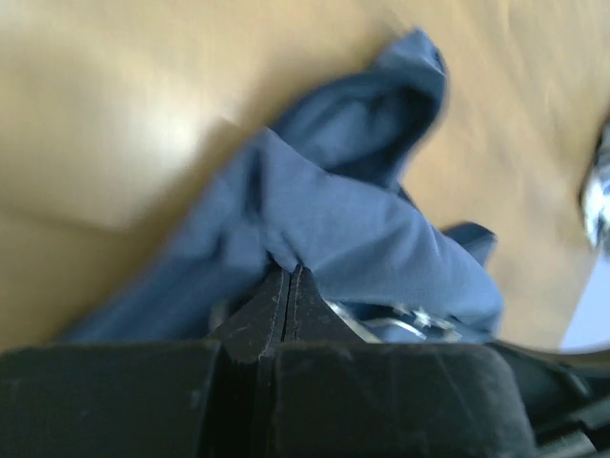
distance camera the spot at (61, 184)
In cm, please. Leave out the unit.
10.5

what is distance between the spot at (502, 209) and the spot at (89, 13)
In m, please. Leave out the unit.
0.304

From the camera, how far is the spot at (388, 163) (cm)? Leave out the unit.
17.2

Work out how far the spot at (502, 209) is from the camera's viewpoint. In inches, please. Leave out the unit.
12.0

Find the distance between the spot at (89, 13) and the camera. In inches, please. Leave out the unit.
3.9

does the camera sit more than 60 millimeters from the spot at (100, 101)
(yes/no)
Yes.

